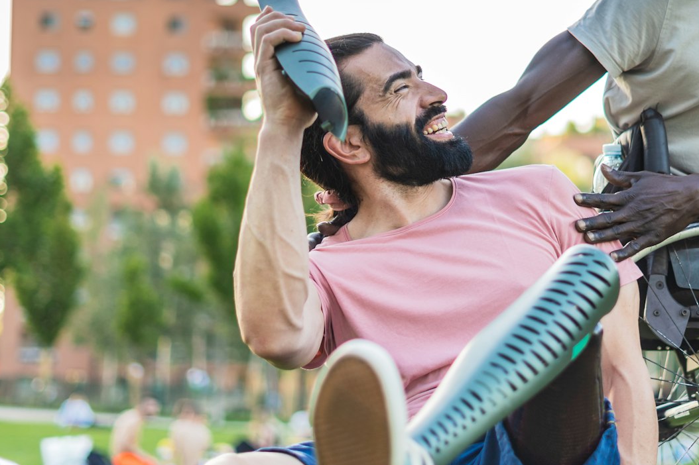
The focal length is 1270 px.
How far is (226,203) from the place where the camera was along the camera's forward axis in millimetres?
36699

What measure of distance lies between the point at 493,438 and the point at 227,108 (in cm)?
6719

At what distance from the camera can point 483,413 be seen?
221cm

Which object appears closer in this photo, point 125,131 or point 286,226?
point 286,226

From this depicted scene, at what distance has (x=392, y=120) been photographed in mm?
3258

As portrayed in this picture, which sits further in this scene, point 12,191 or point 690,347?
point 12,191

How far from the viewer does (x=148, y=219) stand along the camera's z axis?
56.3 m

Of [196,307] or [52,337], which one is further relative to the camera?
[196,307]

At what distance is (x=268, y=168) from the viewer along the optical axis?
2.77 metres

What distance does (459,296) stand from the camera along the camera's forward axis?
9.90ft

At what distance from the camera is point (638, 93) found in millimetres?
3748

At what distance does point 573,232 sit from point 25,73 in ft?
228

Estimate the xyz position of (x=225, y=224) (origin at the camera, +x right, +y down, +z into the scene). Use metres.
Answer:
(-3.44, -0.22, 36.03)

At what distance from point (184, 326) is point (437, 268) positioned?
169 feet

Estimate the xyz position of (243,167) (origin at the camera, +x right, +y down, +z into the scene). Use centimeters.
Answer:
(-307, -188, 3718)

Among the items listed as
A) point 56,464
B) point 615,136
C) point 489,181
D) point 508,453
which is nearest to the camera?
point 508,453

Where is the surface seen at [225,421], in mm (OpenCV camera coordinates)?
(-4069, 6263, 43041)

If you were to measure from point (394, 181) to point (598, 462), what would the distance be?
0.95 m

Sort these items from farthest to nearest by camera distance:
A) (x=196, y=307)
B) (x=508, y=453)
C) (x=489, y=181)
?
1. (x=196, y=307)
2. (x=489, y=181)
3. (x=508, y=453)

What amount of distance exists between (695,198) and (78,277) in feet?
123

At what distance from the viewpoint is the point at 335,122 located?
9.23 ft

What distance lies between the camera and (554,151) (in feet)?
159

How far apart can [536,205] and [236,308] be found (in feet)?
3.08
